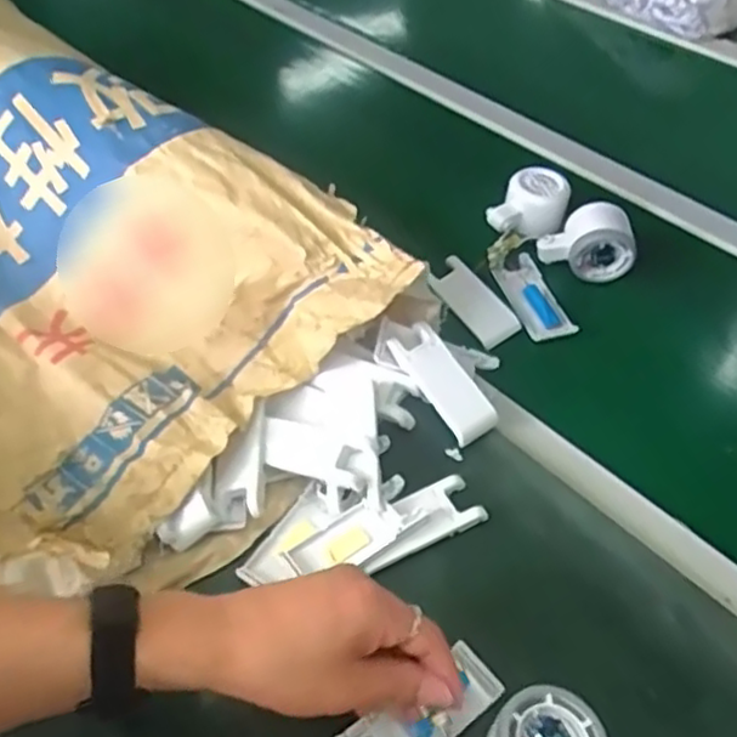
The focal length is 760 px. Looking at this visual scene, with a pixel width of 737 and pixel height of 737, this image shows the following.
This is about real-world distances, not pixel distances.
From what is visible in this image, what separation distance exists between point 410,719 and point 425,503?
0.503 feet

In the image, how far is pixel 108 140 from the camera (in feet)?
2.005

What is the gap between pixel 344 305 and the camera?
595mm

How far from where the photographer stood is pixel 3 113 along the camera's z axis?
62.3 centimetres

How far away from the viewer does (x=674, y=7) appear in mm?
1071

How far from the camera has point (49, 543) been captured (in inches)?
18.62

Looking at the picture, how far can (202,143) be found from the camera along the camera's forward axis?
60.6cm

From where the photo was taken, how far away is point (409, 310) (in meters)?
0.628

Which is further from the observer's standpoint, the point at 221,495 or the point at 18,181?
the point at 18,181

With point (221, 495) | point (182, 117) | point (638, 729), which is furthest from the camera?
point (182, 117)

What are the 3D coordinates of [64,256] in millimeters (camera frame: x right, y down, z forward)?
(-258, -95, 631)

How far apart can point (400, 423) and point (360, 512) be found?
0.088m

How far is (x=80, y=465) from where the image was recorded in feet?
1.810

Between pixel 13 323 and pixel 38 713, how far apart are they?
340 millimetres

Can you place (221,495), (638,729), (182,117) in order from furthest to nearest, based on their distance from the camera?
(182,117) > (221,495) > (638,729)

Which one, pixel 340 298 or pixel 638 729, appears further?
pixel 340 298

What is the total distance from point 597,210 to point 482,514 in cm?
34.8

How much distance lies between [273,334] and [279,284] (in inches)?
1.70

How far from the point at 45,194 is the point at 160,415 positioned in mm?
229

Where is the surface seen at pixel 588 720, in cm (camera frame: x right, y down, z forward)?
(11.9, 19.2, 43.1)

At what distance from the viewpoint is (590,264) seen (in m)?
0.741

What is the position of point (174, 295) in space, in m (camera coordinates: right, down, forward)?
(-0.160, -0.060, 0.617)
